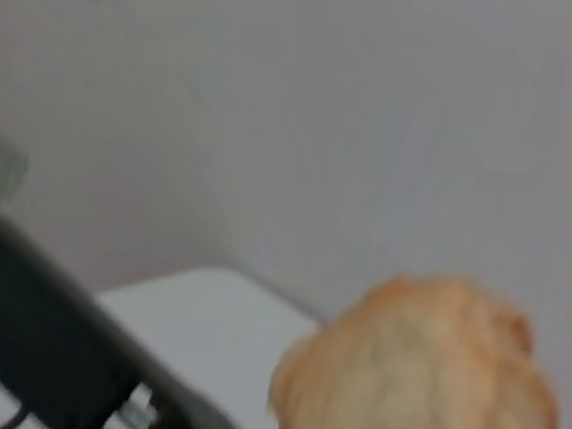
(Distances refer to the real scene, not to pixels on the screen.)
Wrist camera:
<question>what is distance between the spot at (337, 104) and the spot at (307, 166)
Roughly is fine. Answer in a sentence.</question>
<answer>The actual distance between the spot at (337, 104) and the spot at (307, 166) is close to 55 millimetres.</answer>
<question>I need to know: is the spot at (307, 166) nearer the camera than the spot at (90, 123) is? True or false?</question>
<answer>True</answer>
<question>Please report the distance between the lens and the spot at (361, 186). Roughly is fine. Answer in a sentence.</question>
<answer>Looking through the camera, the spot at (361, 186) is about 662 millimetres away.</answer>
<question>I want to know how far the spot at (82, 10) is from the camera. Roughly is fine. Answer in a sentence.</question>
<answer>The distance from the camera to the spot at (82, 10) is 883 millimetres.</answer>
